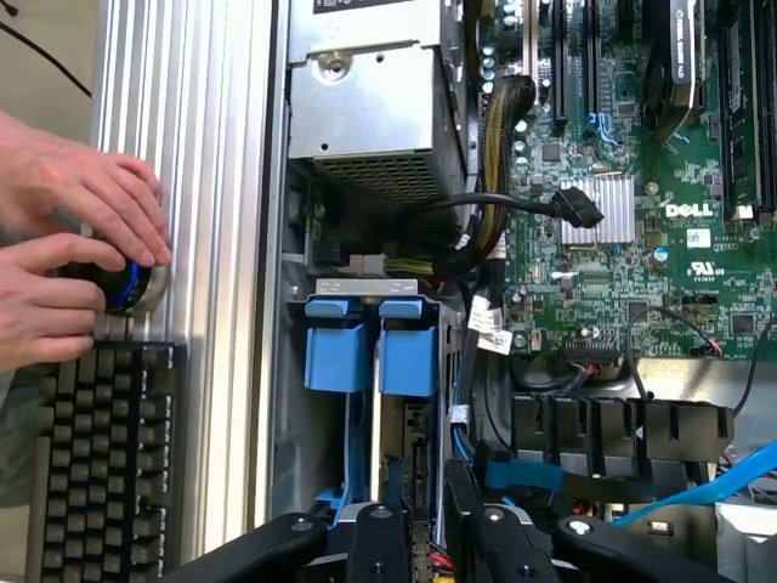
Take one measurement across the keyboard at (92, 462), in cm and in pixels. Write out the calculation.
True size ≈ 12.1 cm
Opposite edges: (35, 459), (180, 467)
Size in pixels = √((180 − 35)² + (467 − 459)²) = 145 px
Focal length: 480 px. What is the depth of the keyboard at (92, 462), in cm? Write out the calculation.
Depth = focal length × true size / size in pixels = 480 × 12.1 / 145 = 40.1 cm
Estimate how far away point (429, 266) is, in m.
0.27
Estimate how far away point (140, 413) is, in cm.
36.0
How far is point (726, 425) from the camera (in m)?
0.22
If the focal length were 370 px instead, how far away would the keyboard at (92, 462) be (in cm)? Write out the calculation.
Depth = focal length × true size / size in pixels = 370 × 12.1 / 145 = 30.9 cm
